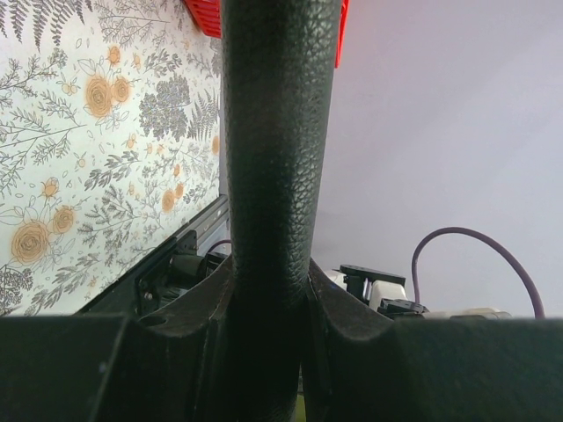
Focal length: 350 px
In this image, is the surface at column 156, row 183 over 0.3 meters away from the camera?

Yes.

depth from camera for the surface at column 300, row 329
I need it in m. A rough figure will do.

0.10

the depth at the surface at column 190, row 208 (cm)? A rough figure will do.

67

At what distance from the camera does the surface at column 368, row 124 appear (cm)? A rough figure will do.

74

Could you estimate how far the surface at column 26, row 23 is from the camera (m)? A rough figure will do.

0.29

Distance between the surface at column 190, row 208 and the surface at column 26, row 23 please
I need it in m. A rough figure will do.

0.41

